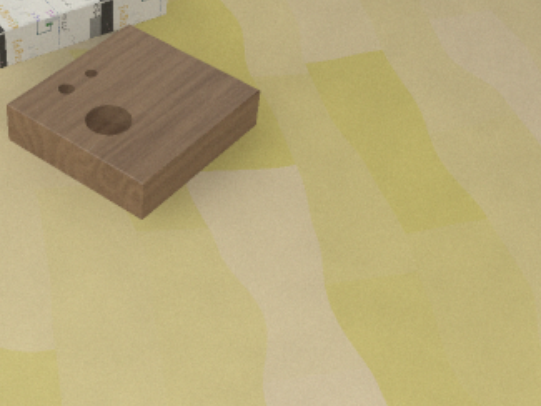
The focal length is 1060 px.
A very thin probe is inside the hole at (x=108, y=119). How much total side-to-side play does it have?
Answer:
Approximately 0.021 meters
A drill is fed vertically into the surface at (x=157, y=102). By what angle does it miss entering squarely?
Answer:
Approximately 0 deg
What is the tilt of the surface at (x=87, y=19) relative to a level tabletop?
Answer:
Approximately 90 deg
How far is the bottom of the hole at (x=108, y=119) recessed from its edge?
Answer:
Approximately 0.010 meters
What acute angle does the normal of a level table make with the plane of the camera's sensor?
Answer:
Approximately 43 deg
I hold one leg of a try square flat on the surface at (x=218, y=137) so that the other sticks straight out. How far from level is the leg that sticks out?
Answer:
Approximately 1 deg
